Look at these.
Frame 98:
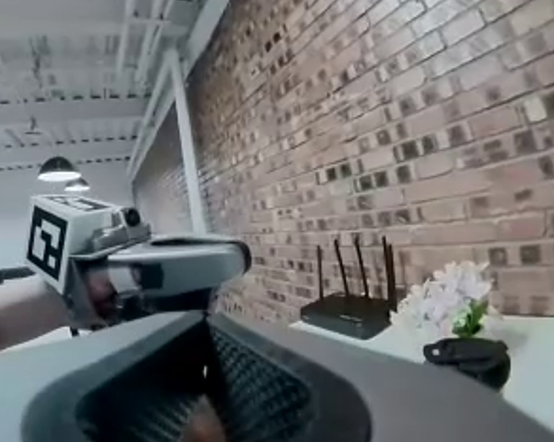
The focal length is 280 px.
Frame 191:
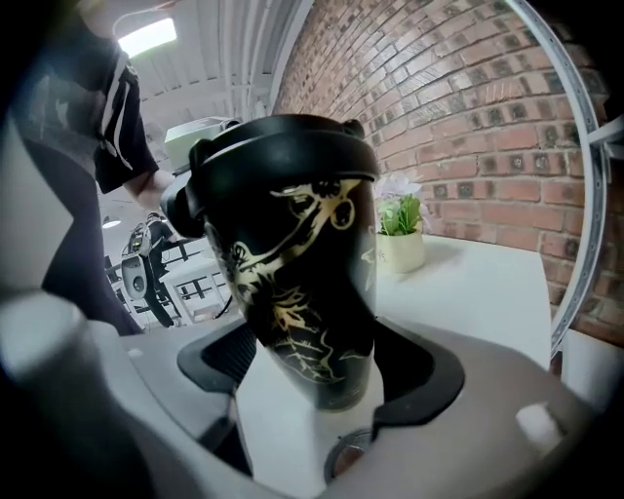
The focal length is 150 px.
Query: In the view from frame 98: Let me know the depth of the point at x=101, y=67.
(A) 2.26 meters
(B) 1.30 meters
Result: A
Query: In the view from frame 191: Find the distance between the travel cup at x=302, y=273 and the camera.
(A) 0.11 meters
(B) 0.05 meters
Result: B
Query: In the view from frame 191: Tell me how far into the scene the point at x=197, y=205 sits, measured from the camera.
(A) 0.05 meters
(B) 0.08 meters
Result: A
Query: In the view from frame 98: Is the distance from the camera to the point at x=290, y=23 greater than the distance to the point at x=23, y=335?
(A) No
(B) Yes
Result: B
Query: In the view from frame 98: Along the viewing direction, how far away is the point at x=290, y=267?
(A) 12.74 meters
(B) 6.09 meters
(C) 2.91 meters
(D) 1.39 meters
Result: D
